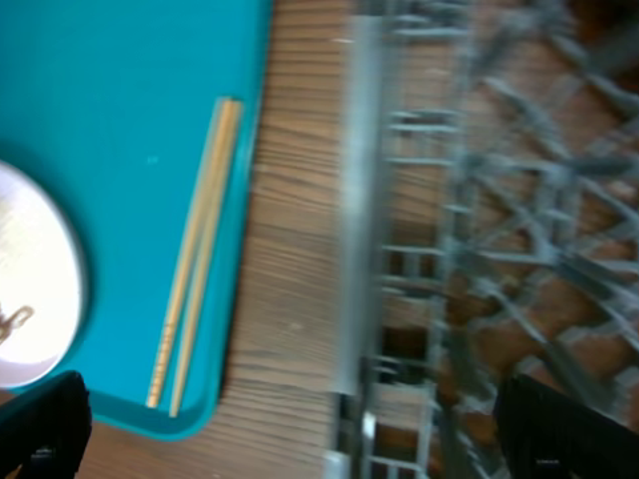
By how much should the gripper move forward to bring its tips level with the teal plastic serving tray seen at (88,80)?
It's 0.259 meters.

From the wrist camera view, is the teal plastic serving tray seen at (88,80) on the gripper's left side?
Yep

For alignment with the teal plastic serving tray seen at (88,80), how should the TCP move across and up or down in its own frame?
It's 0.151 meters to the left and 0.046 meters up in the gripper's frame.

